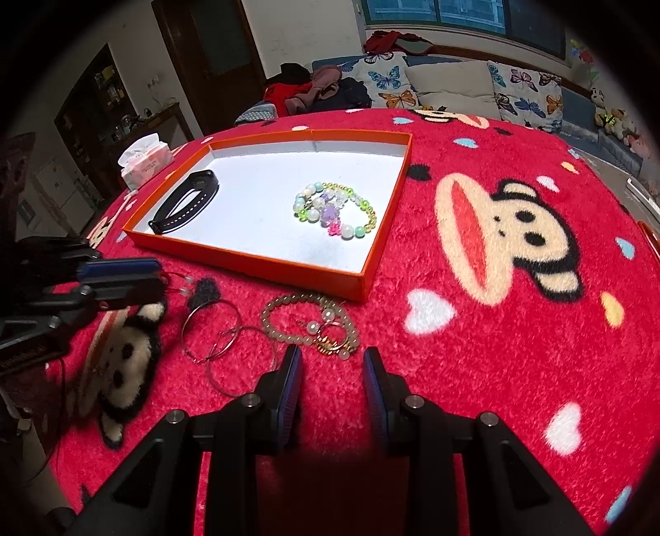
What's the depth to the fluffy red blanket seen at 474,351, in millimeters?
approximately 124 millimeters

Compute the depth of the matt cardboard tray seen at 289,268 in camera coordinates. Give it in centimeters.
approximately 15.0 centimeters

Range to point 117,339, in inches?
approximately 6.8 inches

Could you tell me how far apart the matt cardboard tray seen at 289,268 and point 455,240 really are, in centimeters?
approximately 12.3 centimeters

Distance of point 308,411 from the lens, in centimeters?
approximately 12.4 centimeters

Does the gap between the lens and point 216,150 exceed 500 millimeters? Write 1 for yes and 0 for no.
0

